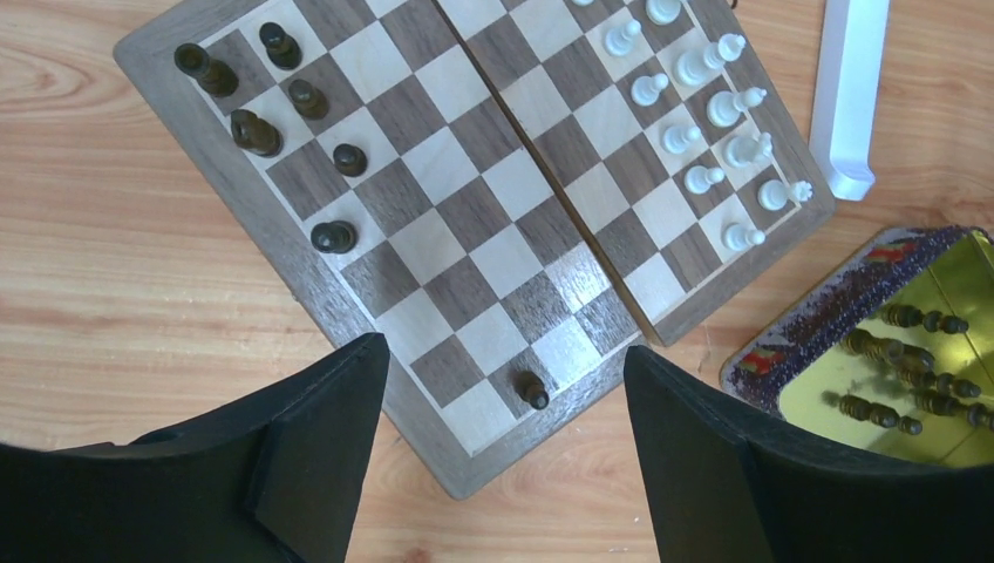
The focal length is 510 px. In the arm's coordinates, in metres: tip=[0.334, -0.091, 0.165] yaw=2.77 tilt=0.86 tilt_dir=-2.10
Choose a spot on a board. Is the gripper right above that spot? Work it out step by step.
Board: at (470, 276)
Spot straight below the gripper: (462, 313)
Offset right in the picture ≈ 0.004 m
Offset up in the picture ≈ 0.020 m
Picture right, in the arm's axes = (cos(yaw), sin(yaw)) = (cos(2.77), sin(2.77)) = (-0.932, 0.363)
Picture up, in the arm's axes = (-sin(yaw), cos(yaw)) = (-0.363, -0.932)
Move = offset right * picture right + offset up * picture up = 0.004 * (-0.932, 0.363) + 0.020 * (-0.363, -0.932) = (-0.011, -0.017) m
Goal = tip + move = (0.334, -0.091) + (-0.011, -0.017) = (0.323, -0.108) m
Distance to move = sqrt((-0.011)^2 + (-0.017)^2) = 0.02025 m
Lined up (within 0.02 m)? 0.02025 >= 0.02, so no
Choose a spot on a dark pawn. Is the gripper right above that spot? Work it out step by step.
Dark pawn: at (205, 69)
Spot straight below the gripper: (462, 313)
Offset right in the picture ≈ -0.116 m
Offset up in the picture ≈ 0.107 m
Picture right, in the arm's axes = (cos(yaw), sin(yaw)) = (cos(2.77), sin(2.77)) = (-0.932, 0.363)
Picture up, in the arm's axes = (-sin(yaw), cos(yaw)) = (-0.363, -0.932)
Move = offset right * picture right + offset up * picture up = -0.116 * (-0.932, 0.363) + 0.107 * (-0.363, -0.932) = (0.069, -0.142) m
Goal = tip + move = (0.334, -0.091) + (0.069, -0.142) = (0.403, -0.233) m
Distance to move = sqrt(0.069^2 + (-0.142)^2) = 0.158 m
Lined up (within 0.02 m)? 0.158 >= 0.02, so no
